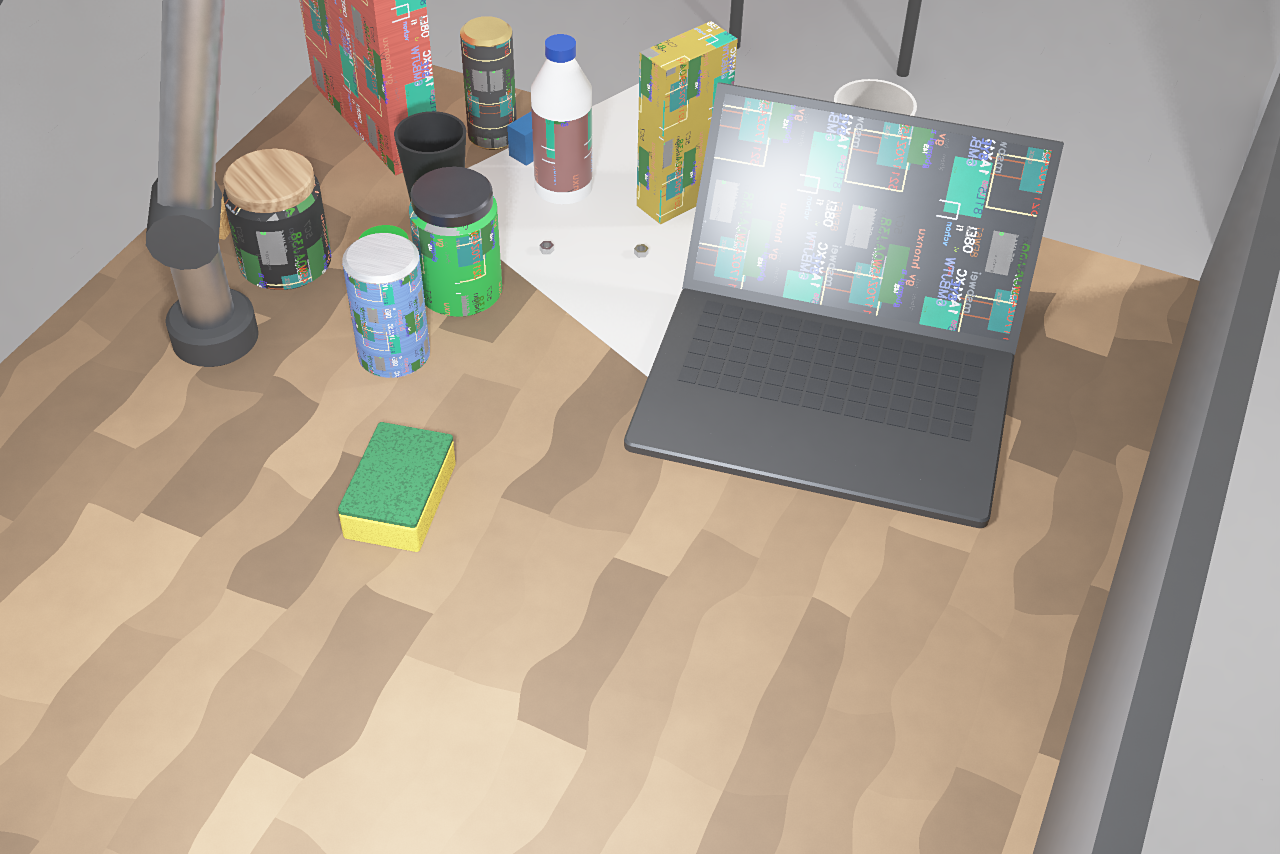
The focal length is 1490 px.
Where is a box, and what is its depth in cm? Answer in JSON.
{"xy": [678, 116], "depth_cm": 143.1}
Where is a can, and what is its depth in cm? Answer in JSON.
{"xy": [488, 80], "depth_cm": 152.7}
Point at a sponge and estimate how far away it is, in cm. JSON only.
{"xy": [397, 486], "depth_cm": 122.0}
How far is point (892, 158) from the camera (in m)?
1.364
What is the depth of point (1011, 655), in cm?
116.3
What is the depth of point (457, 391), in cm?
134.8
